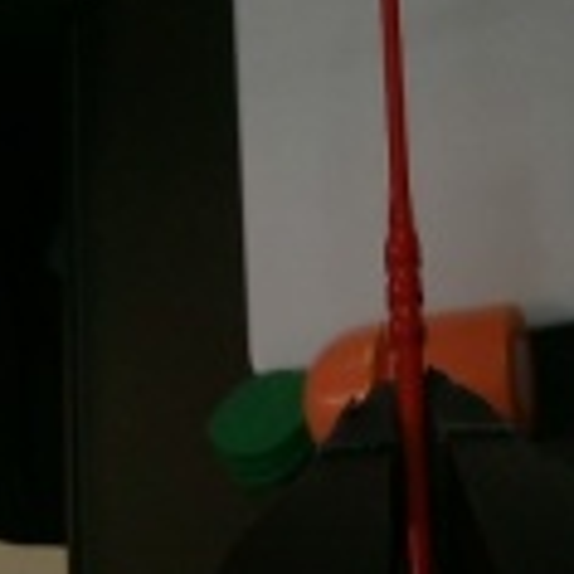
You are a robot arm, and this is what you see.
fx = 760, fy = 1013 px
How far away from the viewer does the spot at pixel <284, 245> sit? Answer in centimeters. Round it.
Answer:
31 centimeters
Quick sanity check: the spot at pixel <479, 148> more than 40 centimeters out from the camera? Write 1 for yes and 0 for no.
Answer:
0
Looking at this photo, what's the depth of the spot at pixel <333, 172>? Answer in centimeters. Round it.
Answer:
30 centimeters
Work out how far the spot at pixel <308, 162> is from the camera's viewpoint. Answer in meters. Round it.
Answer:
0.30 meters
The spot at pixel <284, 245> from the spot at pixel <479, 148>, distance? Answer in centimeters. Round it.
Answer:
8 centimeters
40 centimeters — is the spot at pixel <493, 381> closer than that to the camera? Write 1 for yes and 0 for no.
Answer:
1
